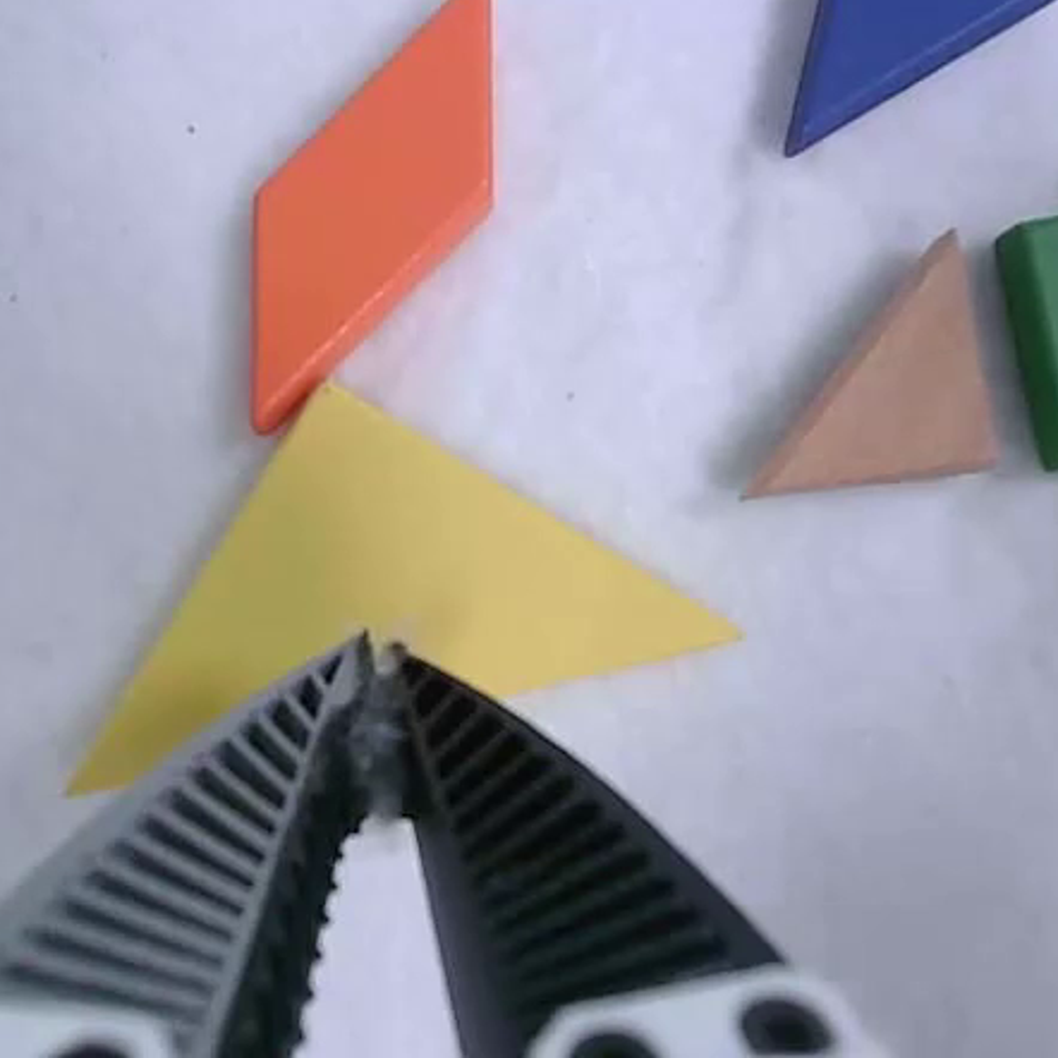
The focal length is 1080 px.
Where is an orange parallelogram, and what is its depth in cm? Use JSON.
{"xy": [374, 197], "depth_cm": 15.1}
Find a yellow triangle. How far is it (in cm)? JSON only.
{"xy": [396, 580], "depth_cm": 14.5}
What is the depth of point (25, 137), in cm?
16.4
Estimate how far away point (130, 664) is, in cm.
15.6
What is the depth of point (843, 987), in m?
0.147
